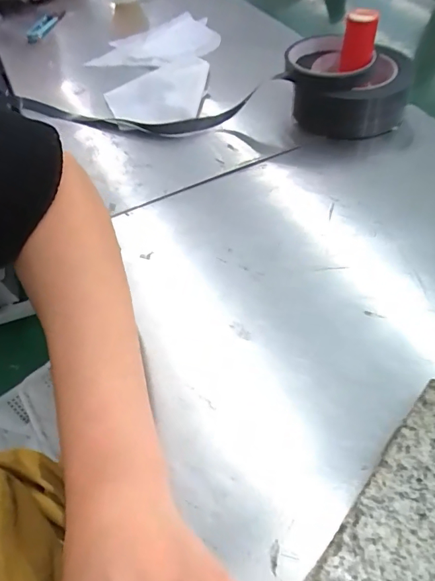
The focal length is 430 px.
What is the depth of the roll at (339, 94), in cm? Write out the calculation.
Edge pixels: (284, 73), (412, 73)
Real size ≈ 13.9 cm
Size in pixels = 412 − 284 = 128 px
Depth = focal length × real size / size in pixels = 430 × 13.9 / 128 = 46.7 cm
